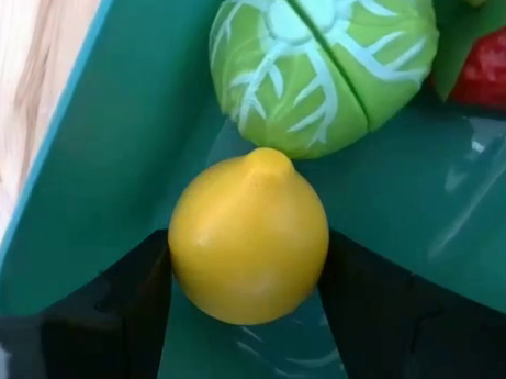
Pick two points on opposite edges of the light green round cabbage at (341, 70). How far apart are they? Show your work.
Real size ≈ 5.1 cm
Edge pixels: (212, 70), (428, 70)
Apparent size = 428 − 212 = 216 px
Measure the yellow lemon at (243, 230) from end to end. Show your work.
Real size ≈ 4.2 cm
Edge pixels: (212, 167), (286, 315)
Apparent size = √((286 − 212)² + (315 − 167)²) = 165 px
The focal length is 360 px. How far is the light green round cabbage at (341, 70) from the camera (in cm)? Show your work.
Depth = focal length × real size / apparent size = 360 × 5.1 / 216 = 8.5 cm
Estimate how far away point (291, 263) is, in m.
0.084
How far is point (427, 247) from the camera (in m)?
0.106
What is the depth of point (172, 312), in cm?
12.2
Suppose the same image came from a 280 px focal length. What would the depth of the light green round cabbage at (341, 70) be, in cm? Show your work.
Depth = focal length × real size / apparent size = 280 × 5.1 / 216 = 6.6 cm
